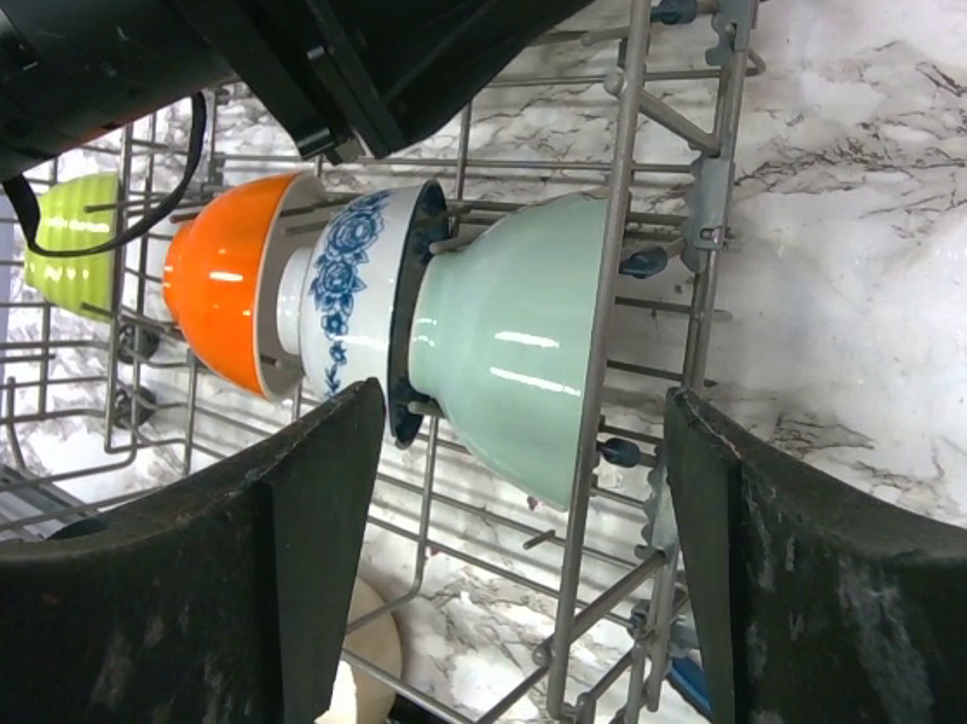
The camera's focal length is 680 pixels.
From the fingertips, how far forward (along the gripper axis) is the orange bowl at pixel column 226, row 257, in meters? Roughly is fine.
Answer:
about 0.13 m
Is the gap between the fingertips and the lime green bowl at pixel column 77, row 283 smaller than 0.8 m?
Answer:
yes
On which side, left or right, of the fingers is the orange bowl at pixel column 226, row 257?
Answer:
left
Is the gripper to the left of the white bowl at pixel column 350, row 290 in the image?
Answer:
no
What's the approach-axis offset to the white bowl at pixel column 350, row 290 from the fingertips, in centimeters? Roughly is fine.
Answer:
about 9 cm
